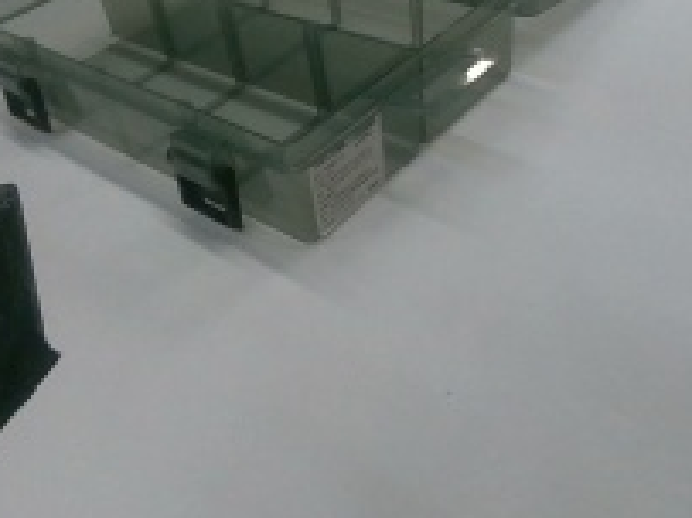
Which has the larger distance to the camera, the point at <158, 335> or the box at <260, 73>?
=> the box at <260, 73>
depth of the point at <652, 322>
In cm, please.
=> 20.2 centimeters
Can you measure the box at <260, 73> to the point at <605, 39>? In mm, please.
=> 149 millimeters
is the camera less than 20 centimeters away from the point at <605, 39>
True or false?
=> false
